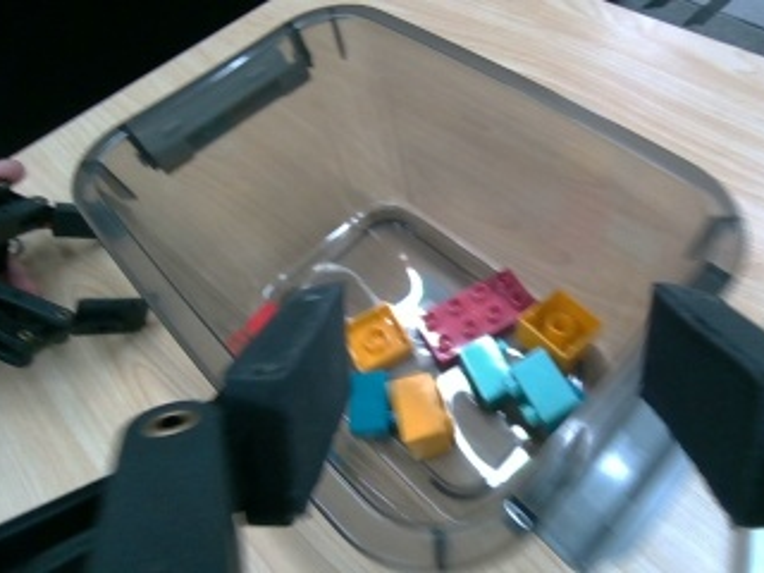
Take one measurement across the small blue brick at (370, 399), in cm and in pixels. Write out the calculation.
Actual span ≈ 3.1 cm
Edge pixels: (370, 373), (370, 435)
Apparent span = 435 − 373 = 62 px
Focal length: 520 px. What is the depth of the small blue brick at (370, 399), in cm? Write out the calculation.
Distance = focal length × actual span ÷ apparent span = 520 × 3.1 ÷ 62 = 26.0 cm
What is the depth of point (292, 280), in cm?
33.3
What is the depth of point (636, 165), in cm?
18.8
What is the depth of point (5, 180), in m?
0.33
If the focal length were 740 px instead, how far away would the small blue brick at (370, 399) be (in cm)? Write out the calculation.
Distance = focal length × actual span ÷ apparent span = 740 × 3.1 ÷ 62 = 37.0 cm
